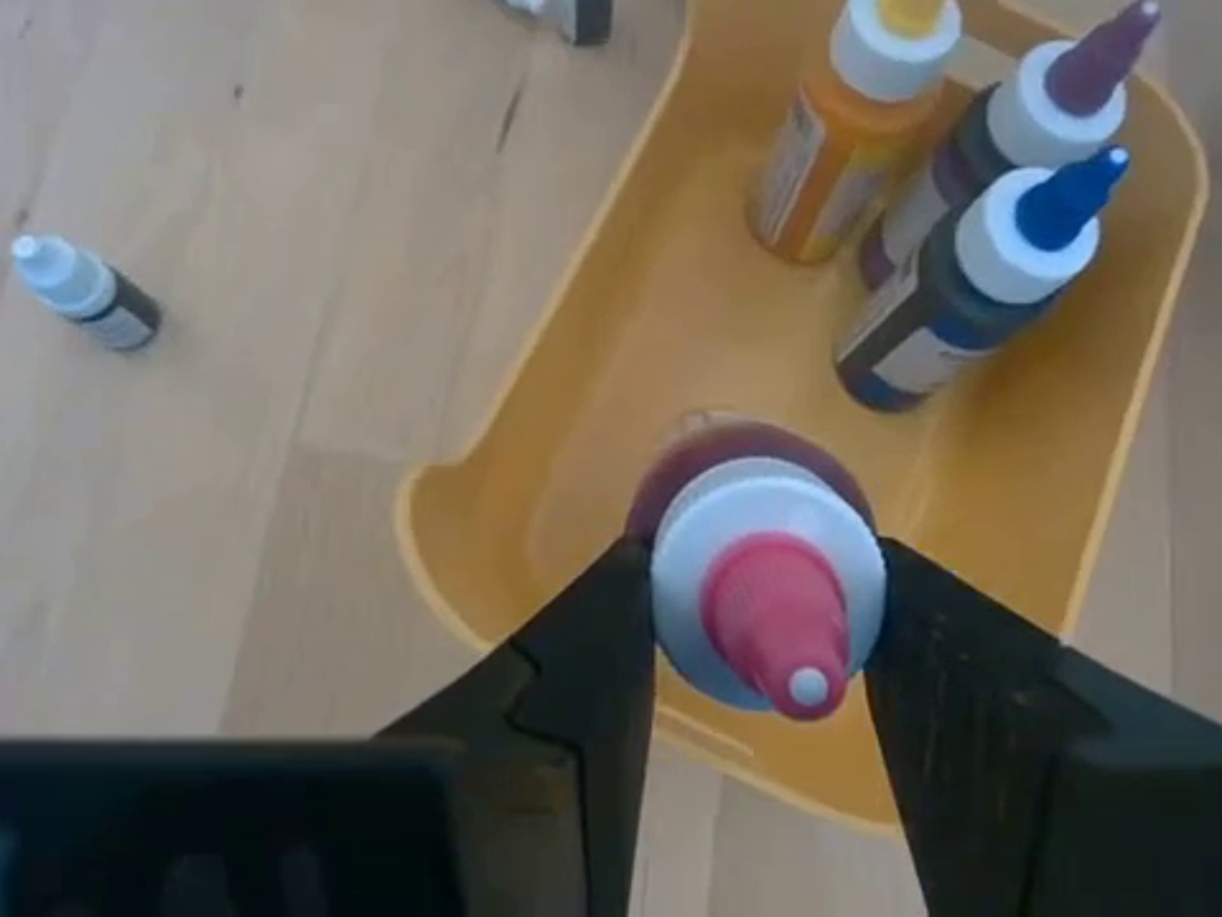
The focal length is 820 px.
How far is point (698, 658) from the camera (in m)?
0.093
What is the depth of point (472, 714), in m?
0.062
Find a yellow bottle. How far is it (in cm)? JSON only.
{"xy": [866, 92], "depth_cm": 20.6}
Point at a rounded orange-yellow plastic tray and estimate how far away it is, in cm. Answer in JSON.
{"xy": [691, 327], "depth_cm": 26.9}
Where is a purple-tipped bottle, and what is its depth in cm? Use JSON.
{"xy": [1047, 115], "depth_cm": 18.8}
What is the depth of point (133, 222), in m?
0.258
